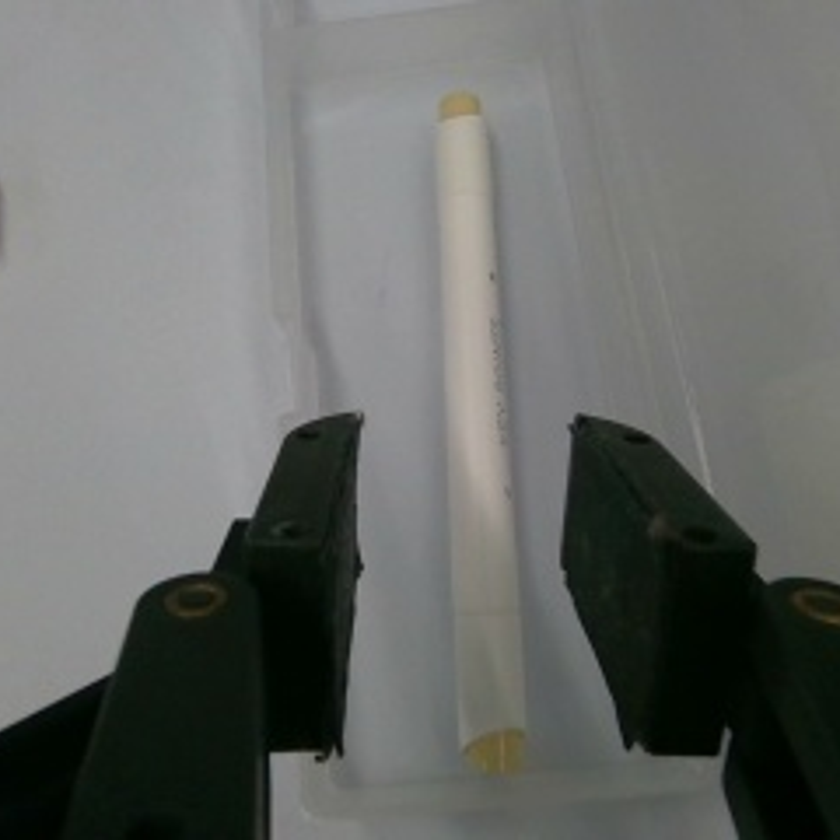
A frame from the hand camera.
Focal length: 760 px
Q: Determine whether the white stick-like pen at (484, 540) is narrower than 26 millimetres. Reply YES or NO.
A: YES.
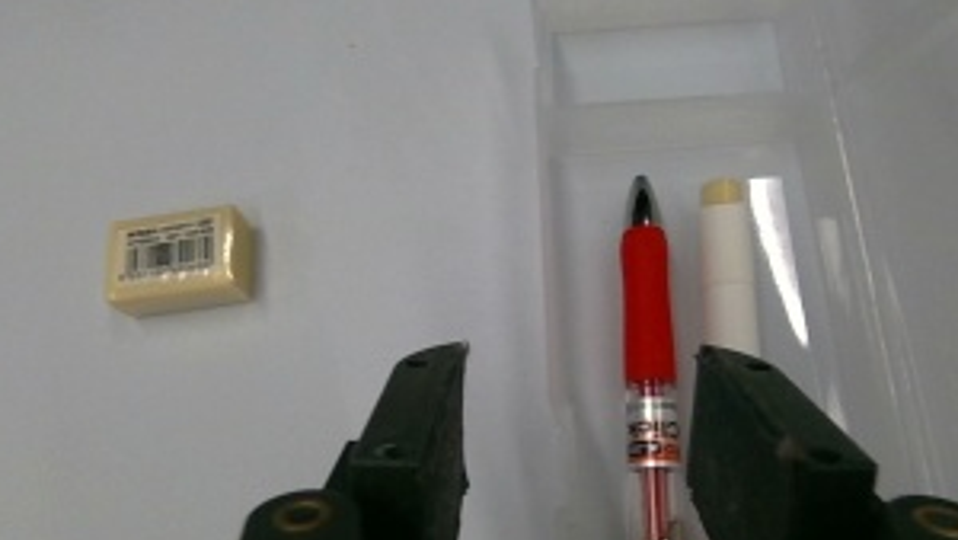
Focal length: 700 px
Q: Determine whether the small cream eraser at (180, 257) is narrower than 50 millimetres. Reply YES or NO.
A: YES.
